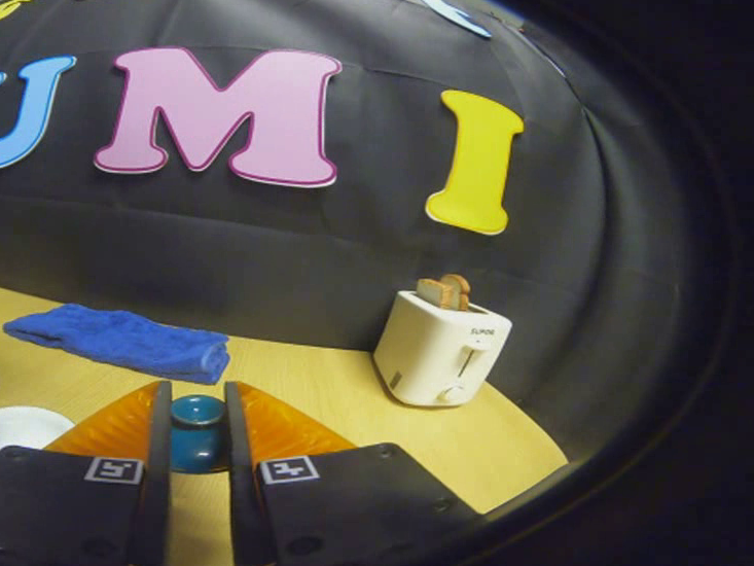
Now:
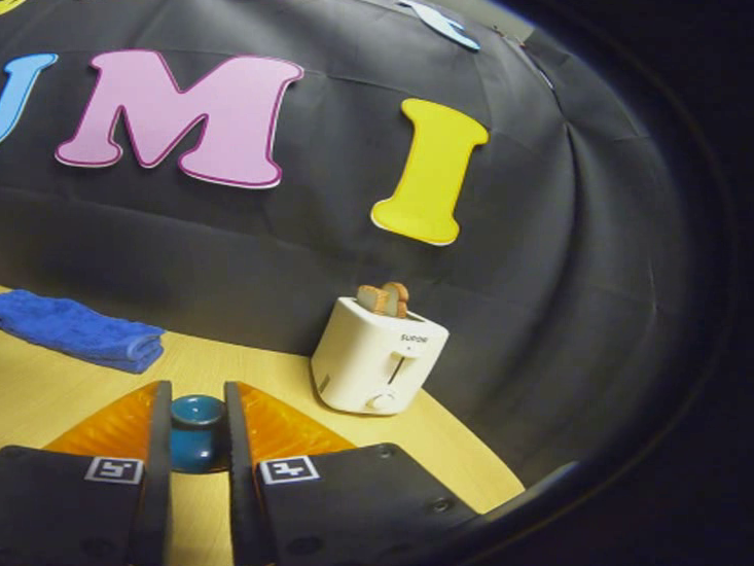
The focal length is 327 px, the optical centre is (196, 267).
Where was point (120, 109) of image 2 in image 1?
[158, 111]
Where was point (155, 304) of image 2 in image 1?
[214, 309]
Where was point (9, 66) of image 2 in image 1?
[24, 71]
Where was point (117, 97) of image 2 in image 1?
[152, 98]
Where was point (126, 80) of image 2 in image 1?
[158, 80]
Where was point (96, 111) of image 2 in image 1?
[131, 114]
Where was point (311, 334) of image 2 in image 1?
[372, 330]
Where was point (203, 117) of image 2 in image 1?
[248, 116]
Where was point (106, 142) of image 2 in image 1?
[148, 146]
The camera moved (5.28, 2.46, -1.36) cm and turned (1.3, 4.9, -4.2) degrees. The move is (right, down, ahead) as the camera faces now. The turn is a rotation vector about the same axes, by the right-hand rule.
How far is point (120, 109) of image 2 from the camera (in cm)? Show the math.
Match in image 1: (158, 111)
Lens distortion: too large to triangulate
Depth by eye ≈ 52.7 cm
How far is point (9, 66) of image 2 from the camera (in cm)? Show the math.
Match in image 1: (24, 71)
Lens distortion: too large to triangulate
Depth by eye ≈ 54.0 cm
